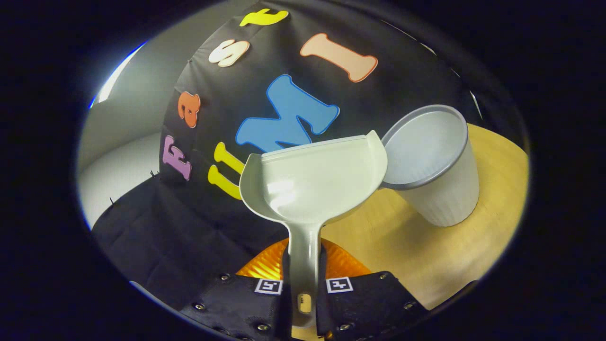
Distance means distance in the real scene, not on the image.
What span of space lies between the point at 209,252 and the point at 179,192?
596 mm

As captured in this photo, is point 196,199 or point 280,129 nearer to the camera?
point 280,129

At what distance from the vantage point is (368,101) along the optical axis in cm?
49.9

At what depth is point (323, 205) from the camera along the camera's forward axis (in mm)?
162

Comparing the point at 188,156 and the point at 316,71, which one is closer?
the point at 316,71

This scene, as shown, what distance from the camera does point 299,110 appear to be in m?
0.565

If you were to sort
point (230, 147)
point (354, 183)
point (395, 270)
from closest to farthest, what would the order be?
1. point (354, 183)
2. point (395, 270)
3. point (230, 147)

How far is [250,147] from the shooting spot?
675 millimetres

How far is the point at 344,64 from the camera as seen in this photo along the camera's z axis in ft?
1.417

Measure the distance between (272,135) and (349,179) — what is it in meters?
0.545

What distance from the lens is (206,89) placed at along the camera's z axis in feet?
1.797

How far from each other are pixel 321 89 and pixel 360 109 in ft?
0.589

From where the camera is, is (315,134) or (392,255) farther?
(315,134)

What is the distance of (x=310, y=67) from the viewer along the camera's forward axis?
464 mm

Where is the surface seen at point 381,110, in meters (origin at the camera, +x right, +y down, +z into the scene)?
(0.316, -0.296, 0.506)

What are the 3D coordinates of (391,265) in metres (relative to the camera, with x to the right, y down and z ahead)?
(0.246, 0.292, 0.296)

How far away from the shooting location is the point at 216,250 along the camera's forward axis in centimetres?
84.7

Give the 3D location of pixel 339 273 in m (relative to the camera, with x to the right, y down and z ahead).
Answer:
(0.023, 0.074, 0.078)

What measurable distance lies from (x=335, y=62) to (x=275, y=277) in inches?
27.43

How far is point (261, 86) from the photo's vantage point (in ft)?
1.740

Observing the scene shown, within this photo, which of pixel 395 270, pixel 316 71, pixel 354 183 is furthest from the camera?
pixel 316 71

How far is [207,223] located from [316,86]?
1.187 metres

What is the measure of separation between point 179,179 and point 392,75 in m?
1.494
